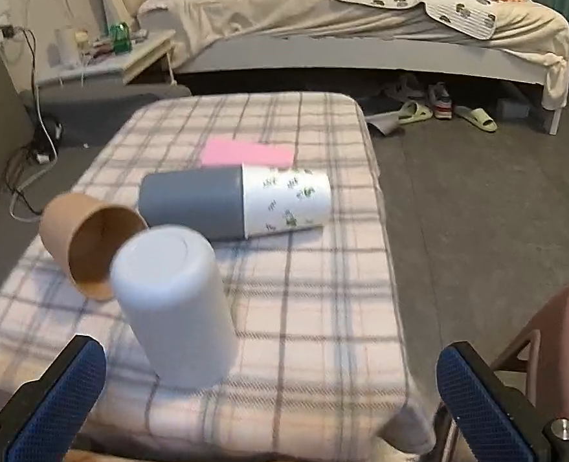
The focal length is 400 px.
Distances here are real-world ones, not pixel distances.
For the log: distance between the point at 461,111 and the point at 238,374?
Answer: 182.6cm
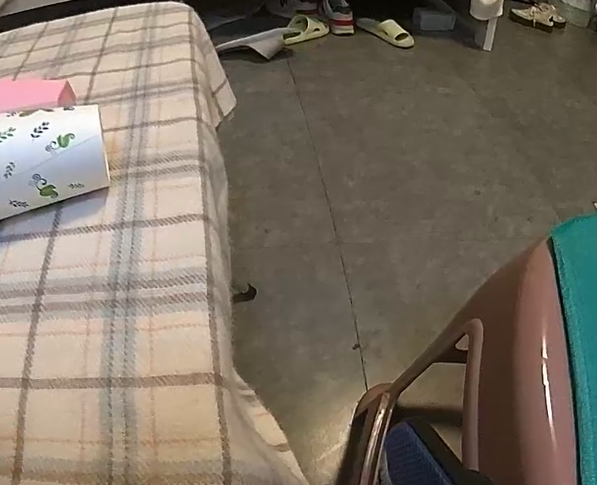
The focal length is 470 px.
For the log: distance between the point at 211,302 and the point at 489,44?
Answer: 187.5cm
